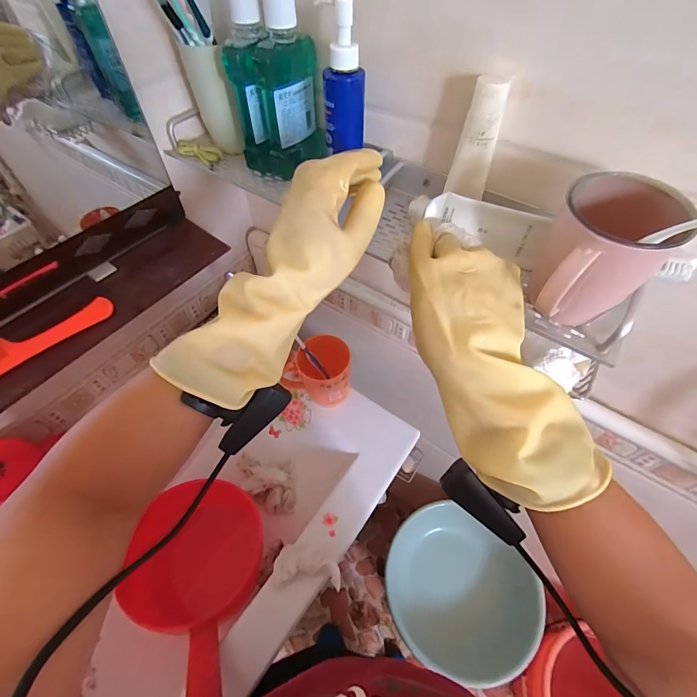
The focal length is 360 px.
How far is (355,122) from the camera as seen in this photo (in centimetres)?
37.4

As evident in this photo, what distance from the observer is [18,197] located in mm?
1767

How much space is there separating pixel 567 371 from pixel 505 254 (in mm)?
139

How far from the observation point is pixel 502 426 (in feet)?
0.85

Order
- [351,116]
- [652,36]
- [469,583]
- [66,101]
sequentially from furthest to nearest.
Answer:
[469,583]
[66,101]
[351,116]
[652,36]

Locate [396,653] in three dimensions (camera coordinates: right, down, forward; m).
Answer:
(0.148, 0.938, 1.101)

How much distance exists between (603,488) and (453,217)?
270 mm

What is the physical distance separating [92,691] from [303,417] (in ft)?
1.35

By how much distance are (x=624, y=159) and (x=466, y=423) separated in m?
0.26

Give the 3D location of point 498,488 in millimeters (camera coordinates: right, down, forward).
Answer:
(114, 106, 272)

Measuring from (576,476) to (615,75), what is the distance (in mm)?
297

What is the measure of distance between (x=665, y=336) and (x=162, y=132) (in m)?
0.66

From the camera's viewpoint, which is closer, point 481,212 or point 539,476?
point 539,476

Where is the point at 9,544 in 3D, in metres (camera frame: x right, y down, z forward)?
(-0.182, 0.105, 0.191)

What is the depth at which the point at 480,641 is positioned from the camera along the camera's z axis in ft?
2.80

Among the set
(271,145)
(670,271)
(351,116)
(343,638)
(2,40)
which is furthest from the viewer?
(343,638)

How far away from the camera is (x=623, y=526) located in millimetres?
235

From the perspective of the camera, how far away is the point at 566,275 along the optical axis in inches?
10.07

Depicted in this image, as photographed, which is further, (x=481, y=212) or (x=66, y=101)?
(x=66, y=101)

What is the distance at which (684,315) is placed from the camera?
364mm

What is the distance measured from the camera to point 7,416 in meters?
0.49

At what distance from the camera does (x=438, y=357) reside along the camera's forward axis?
11.26 inches

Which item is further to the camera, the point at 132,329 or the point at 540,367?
the point at 132,329
